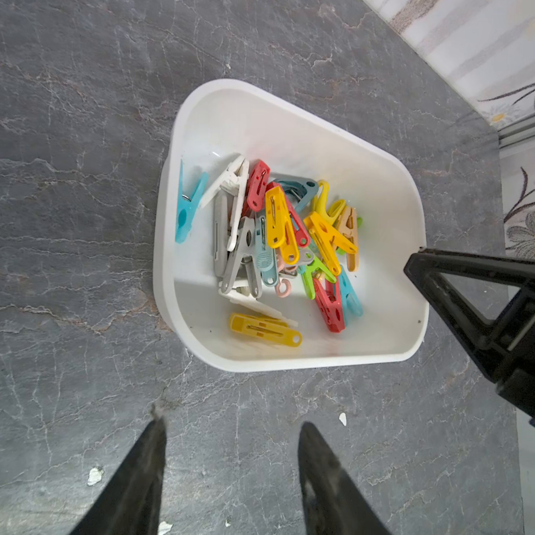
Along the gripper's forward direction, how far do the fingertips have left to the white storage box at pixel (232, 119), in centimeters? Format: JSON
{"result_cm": 16.7}
